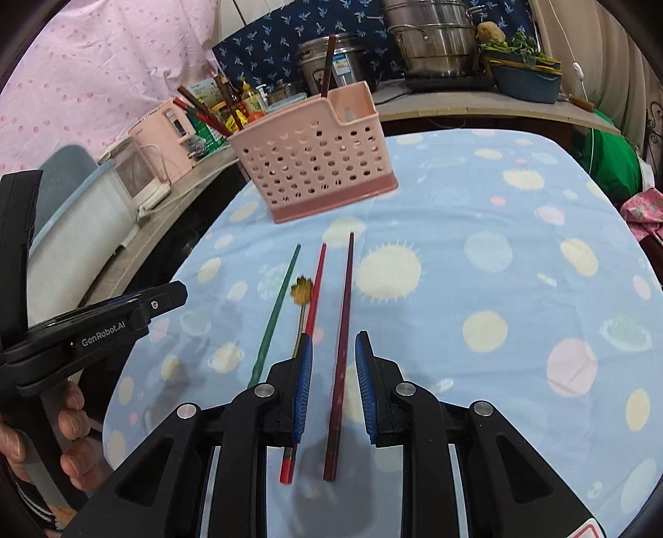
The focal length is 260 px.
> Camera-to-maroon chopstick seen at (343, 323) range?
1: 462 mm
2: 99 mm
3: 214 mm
3
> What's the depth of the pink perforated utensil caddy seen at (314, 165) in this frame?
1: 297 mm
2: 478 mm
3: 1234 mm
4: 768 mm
1
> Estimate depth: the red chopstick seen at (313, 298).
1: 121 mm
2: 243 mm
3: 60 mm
2
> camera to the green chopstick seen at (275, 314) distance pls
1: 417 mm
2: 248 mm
2
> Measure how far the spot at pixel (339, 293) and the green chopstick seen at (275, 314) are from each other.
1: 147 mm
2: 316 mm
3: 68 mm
3
